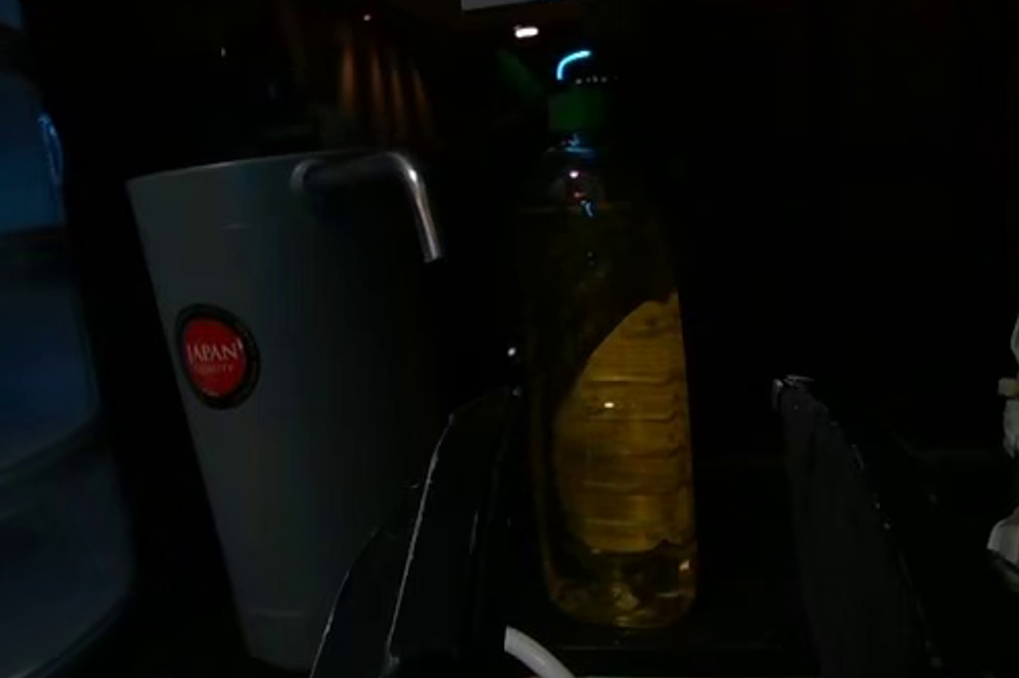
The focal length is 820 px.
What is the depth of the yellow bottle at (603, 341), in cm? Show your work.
True size ~ 26.6 cm
Edge pixels: (586, 88), (623, 625)
Size in the image = sqrt((623 - 586)**2 + (625 - 88)**2) = 538 px
Distance = focal length * true size / size in the image = 820 * 26.6 / 538 = 40.5 cm
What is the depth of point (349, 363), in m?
0.36
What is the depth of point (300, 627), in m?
0.38
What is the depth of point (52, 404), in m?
0.43
